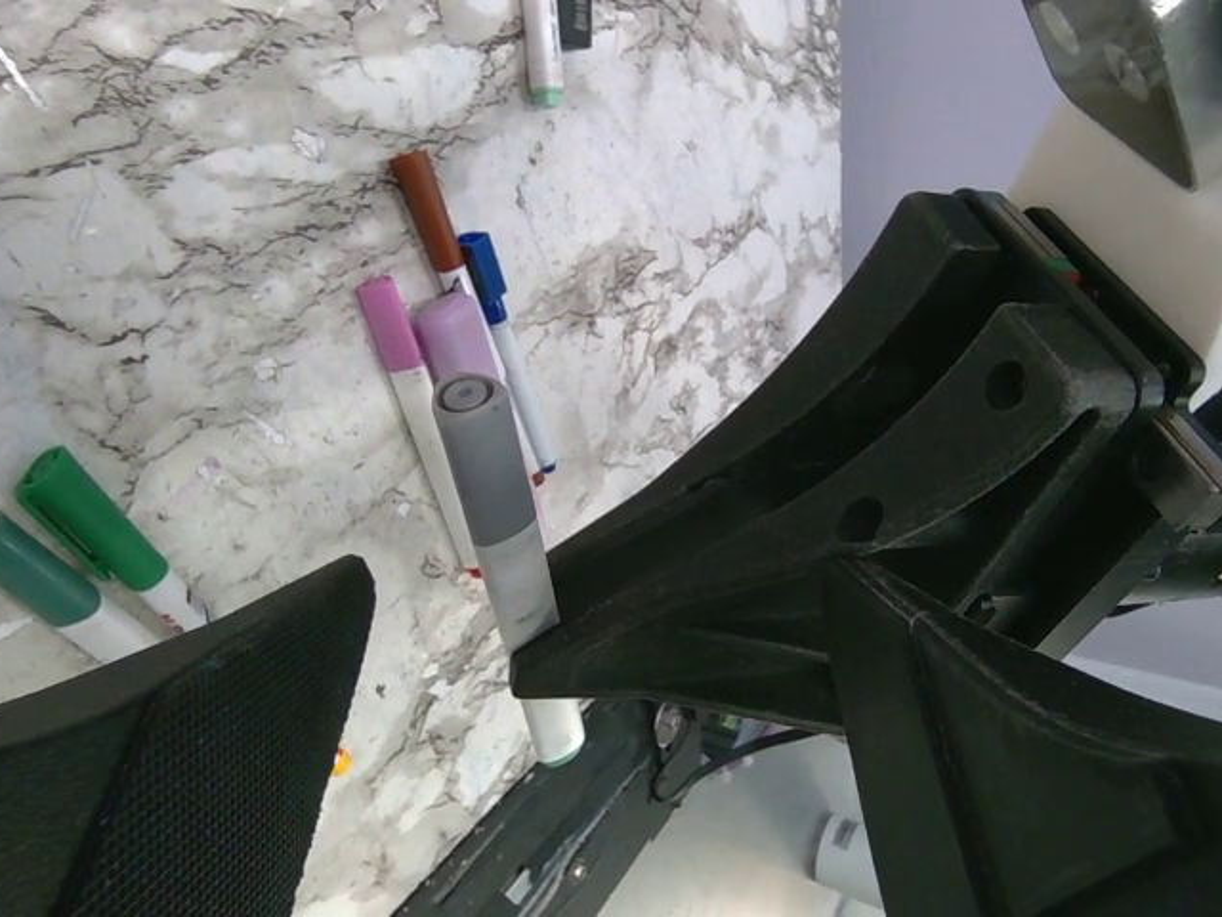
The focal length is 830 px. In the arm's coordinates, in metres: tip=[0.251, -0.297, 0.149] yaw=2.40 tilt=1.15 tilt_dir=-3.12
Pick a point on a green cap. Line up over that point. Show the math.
Green cap: at (63, 497)
Where the gripper would land: (161, 485)
Offset right in the picture ≈ -0.027 m
Offset up in the picture ≈ 0.003 m
Picture right, in the arm's axes = (cos(yaw), sin(yaw)) = (cos(2.40), sin(2.40)) = (-0.737, 0.675)
Picture up, in the arm's axes = (-sin(yaw), cos(yaw)) = (-0.675, -0.737)
Move = offset right × picture right + offset up × picture up = -0.027 × (-0.737, 0.675) + 0.003 × (-0.675, -0.737) = (0.018, -0.020) m
Goal = tip + move = (0.251, -0.297) + (0.018, -0.020) = (0.269, -0.317) m
Distance to move = √(0.018² + (-0.020)²) = 0.027 m
Lined up to begin with (within 0.02 m)? 0.027 ≥ 0.02, so no
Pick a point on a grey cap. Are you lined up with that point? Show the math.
Grey cap: at (474, 409)
Where the gripper would land: (161, 485)
Offset right in the picture ≈ -0.021 m, after correcting for the viewing angle (in raw pixels, the point is right of the landing spot)
Offset up in the picture ≈ 0.031 m
Picture right, in the arm's axes = (cos(yaw), sin(yaw)) = (cos(2.40), sin(2.40)) = (-0.737, 0.675)
Picture up, in the arm's axes = (-sin(yaw), cos(yaw)) = (-0.675, -0.737)
Move = offset right × picture right + offset up × picture up = -0.021 × (-0.737, 0.675) + 0.031 × (-0.675, -0.737) = (-0.005, -0.037) m
Goal = tip + move = (0.251, -0.297) + (-0.005, -0.037) = (0.246, -0.334) m
Distance to move = √((-0.005)² + (-0.037)²) = 0.037 m
Lined up (within 0.02 m)? 0.037 ≥ 0.02, so no
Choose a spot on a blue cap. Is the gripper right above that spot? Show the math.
Blue cap: at (478, 253)
Where the gripper would land: (161, 485)
Offset right in the picture ≈ 0.114 m
Offset up in the picture ≈ 0.065 m
Picture right, in the arm's axes = (cos(yaw), sin(yaw)) = (cos(2.40), sin(2.40)) = (-0.737, 0.675)
Picture up, in the arm's axes = (-sin(yaw), cos(yaw)) = (-0.675, -0.737)
Move = offset right × picture right + offset up × picture up = 0.114 × (-0.737, 0.675) + 0.065 × (-0.675, -0.737) = (-0.128, 0.029) m
Goal = tip + move = (0.251, -0.297) + (-0.128, 0.029) = (0.123, -0.268) m
Distance to move = √((-0.128)² + 0.029²) = 0.131 m
Lined up (within 0.02 m)? 0.131 ≥ 0.02, so no
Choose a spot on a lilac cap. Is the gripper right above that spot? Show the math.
Lilac cap: at (382, 306)
Where the gripper would land: (161, 485)
Offset right in the picture ≈ 0.073 m
Offset up in the picture ≈ 0.046 m
Picture right, in the arm's axes = (cos(yaw), sin(yaw)) = (cos(2.40), sin(2.40)) = (-0.737, 0.675)
Picture up, in the arm's axes = (-sin(yaw), cos(yaw)) = (-0.675, -0.737)
Move = offset right × picture right + offset up × picture up = 0.073 × (-0.737, 0.675) + 0.046 × (-0.675, -0.737) = (-0.085, 0.015) m
Goal = tip + move = (0.251, -0.297) + (-0.085, 0.015) = (0.166, -0.282) m
Distance to move = √((-0.085)² + 0.015²) = 0.086 m
Lined up (within 0.02 m)? 0.086 ≥ 0.02, so no
